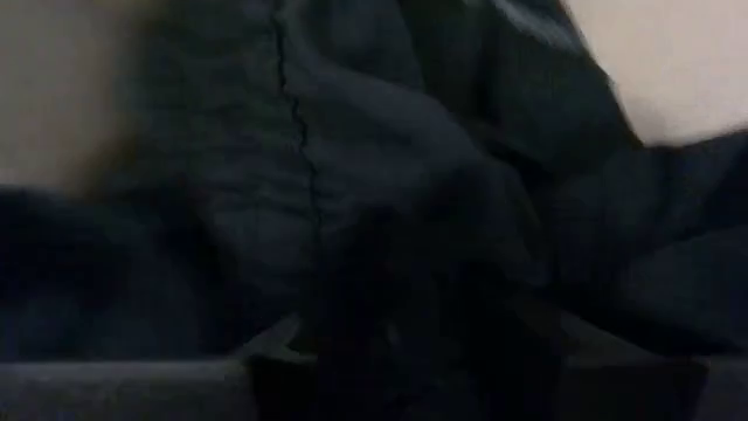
Q: How far away along the pointing direction is the dark cloth at (374, 176) from the gripper fingertips? In cm, please.
A: 3.6 centimeters
Q: Do we move right or left to line up with the dark cloth at (374, 176)?
A: left
